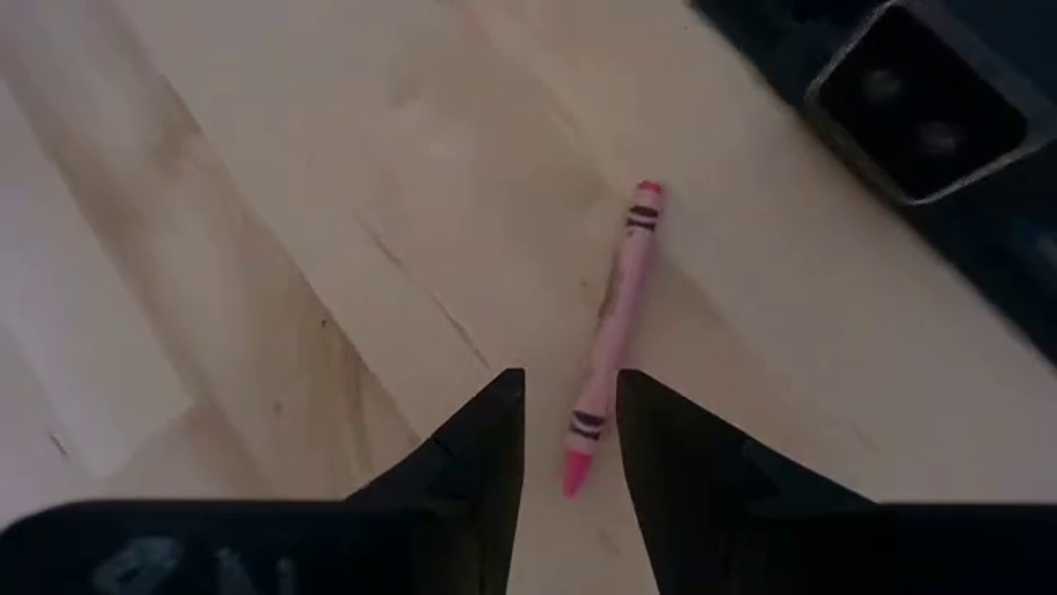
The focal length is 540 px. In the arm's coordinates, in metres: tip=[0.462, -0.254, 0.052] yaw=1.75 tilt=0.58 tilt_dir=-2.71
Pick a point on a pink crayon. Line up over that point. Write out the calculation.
Pink crayon: at (592, 407)
Going straight down, the gripper lands at: (594, 402)
Offset right in the picture ≈ 0.000 m
Offset up in the picture ≈ -0.002 m
Picture right, in the arm's axes = (cos(yaw), sin(yaw)) = (cos(1.75), sin(1.75)) = (-0.178, 0.984)
Picture up, in the arm's axes = (-sin(yaw), cos(yaw)) = (-0.984, -0.178)
Move = offset right × picture right + offset up × picture up = 0.000 × (-0.178, 0.984) + (-0.002) × (-0.984, -0.178) = (0.002, 0.000) m
Target = tip + move = (0.462, -0.254) + (0.002, 0.000) = (0.464, -0.254) m
Distance to move = √(0.002² + 0.000²) = 0.002 m
Lined up already (within 0.02 m)? 0.002 < 0.02, so yes
